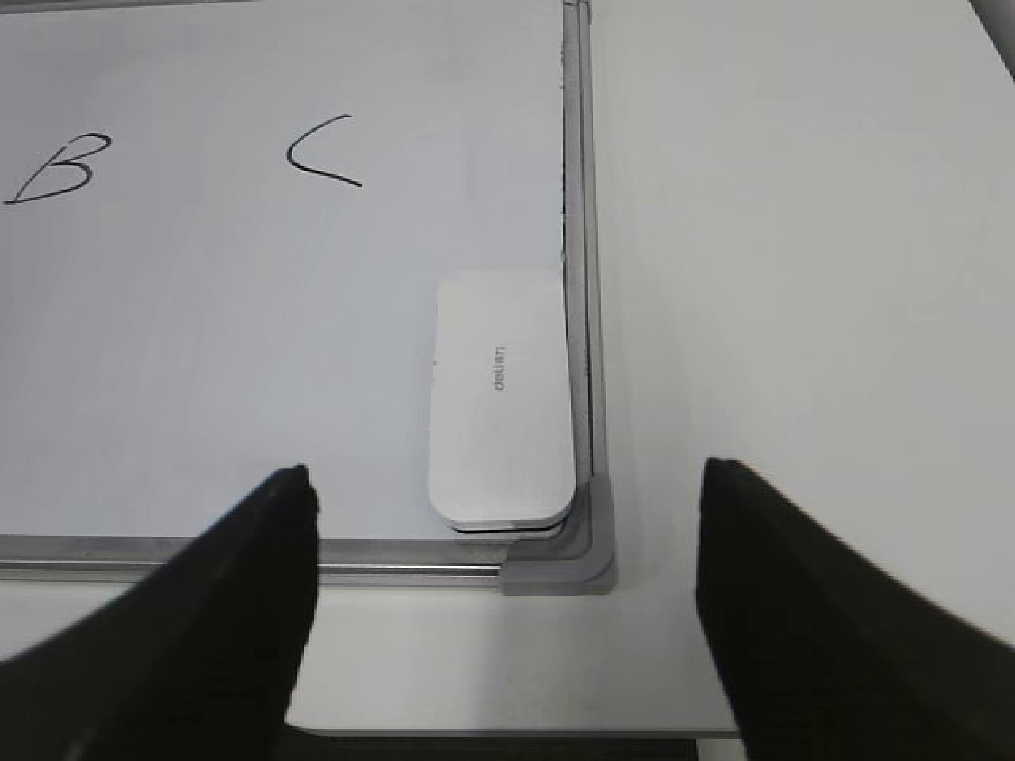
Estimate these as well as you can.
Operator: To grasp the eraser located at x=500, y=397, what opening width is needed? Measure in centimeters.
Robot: 6.3cm
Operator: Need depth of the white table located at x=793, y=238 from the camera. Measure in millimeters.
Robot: 429mm
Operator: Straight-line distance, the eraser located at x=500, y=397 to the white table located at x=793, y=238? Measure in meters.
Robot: 0.196m
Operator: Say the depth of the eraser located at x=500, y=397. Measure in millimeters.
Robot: 352mm
